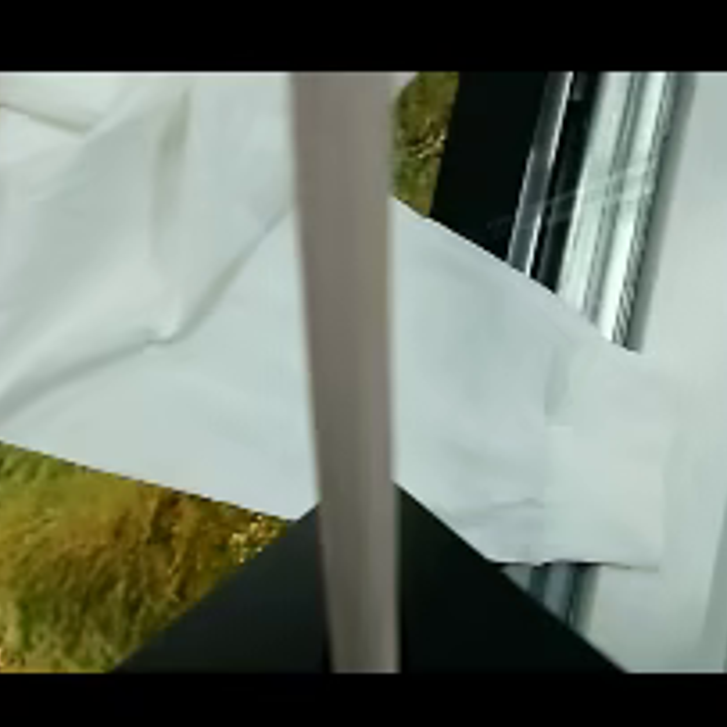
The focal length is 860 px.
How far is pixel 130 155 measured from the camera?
341 millimetres

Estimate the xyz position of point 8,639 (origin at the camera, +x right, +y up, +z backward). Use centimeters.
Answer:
(-14.2, -11.1, -33.9)

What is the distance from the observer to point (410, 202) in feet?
1.263

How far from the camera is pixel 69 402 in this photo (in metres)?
0.341

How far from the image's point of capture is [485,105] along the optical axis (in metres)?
0.395

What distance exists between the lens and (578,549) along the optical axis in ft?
1.281

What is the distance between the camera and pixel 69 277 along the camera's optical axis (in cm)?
33.4

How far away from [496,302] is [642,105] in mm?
122

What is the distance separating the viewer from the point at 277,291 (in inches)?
14.39

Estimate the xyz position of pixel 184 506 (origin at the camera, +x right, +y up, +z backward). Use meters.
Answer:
(-0.074, -0.060, -0.354)

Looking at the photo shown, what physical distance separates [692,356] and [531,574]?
128 mm

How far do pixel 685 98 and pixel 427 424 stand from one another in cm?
20.1

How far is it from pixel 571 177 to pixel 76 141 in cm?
21.9

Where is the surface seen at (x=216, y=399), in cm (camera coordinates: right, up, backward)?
(-6.1, -1.5, -35.7)

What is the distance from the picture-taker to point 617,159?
1.340 feet

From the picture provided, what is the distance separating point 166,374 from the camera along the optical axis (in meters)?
0.352

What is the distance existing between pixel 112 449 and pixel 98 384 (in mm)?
27

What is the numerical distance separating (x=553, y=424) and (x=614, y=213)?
104mm
